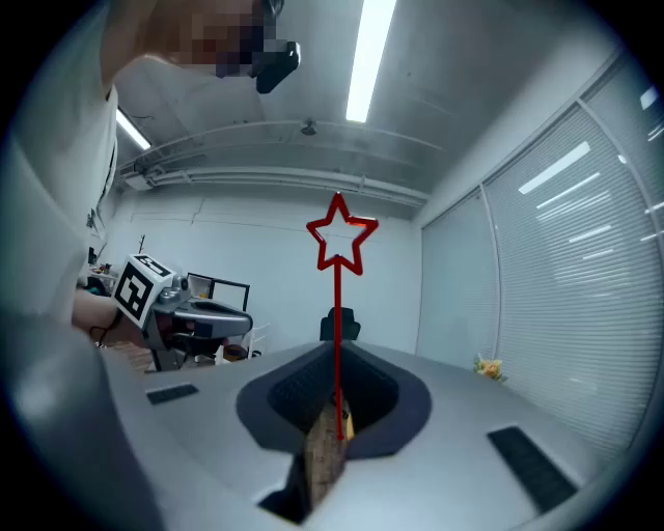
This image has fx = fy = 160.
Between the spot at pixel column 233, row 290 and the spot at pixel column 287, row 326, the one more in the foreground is the spot at pixel column 233, row 290.
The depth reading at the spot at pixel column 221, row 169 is 1.84 m.
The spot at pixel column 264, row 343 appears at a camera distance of 1.93 m.
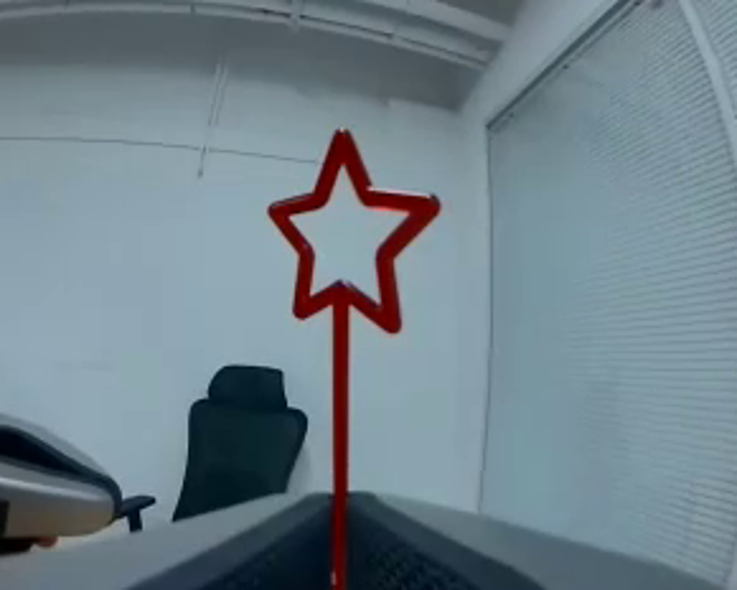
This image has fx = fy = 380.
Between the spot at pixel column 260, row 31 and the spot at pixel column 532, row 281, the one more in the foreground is the spot at pixel column 532, row 281.
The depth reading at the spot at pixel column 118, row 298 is 1.52 m.
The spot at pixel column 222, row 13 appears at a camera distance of 1.48 m.
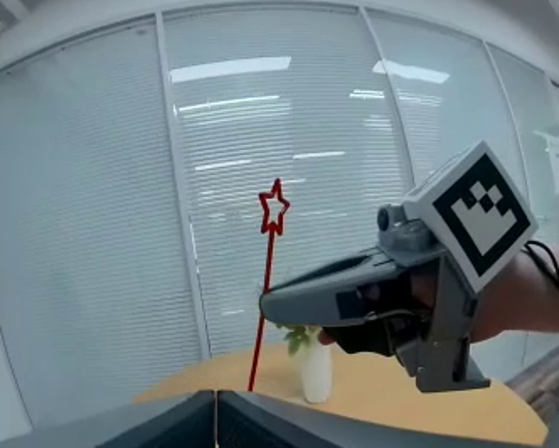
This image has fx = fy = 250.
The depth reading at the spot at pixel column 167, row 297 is 0.97 m.
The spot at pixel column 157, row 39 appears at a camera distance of 1.05 m.
